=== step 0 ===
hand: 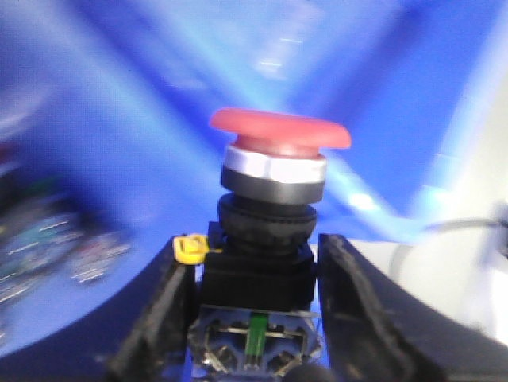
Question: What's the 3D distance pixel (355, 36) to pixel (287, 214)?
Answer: approximately 45.9 cm

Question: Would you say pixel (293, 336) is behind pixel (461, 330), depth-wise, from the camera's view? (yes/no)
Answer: yes

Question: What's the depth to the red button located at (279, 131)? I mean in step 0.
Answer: approximately 8.8 cm

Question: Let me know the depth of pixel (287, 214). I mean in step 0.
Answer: approximately 9.9 cm

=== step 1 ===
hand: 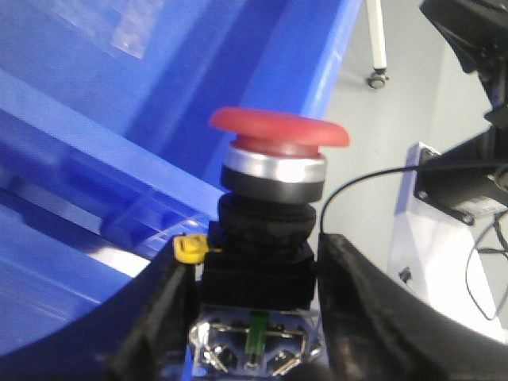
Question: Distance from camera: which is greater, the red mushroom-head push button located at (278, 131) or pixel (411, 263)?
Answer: pixel (411, 263)

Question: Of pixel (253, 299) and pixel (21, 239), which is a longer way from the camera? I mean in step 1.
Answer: pixel (21, 239)

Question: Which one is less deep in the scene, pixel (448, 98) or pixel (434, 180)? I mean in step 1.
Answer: pixel (434, 180)

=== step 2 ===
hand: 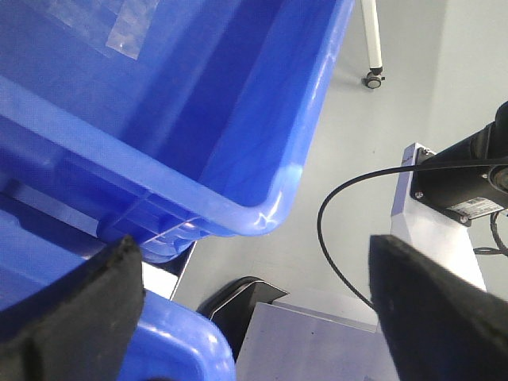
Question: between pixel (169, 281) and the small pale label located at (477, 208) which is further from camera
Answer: the small pale label located at (477, 208)

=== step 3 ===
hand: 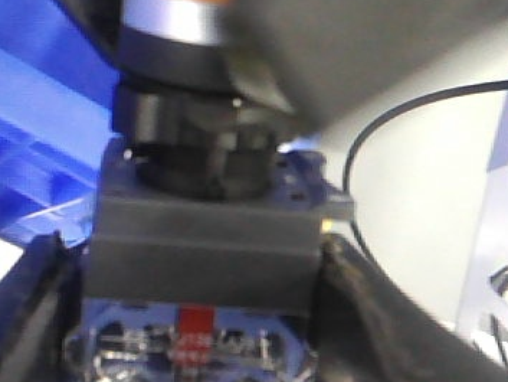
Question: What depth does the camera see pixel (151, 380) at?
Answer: approximately 10.3 cm

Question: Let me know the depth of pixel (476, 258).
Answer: approximately 56.3 cm

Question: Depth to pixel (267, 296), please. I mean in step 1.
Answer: approximately 10.5 cm

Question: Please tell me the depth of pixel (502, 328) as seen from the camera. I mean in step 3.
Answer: approximately 59.3 cm

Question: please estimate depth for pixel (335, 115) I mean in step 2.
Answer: approximately 158.8 cm

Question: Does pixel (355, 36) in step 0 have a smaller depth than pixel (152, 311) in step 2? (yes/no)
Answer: no

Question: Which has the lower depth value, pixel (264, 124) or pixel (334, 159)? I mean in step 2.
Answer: pixel (264, 124)

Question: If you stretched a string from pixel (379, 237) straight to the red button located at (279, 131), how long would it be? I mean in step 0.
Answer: approximately 15.9 cm

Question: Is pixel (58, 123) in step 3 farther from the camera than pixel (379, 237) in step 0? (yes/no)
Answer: no

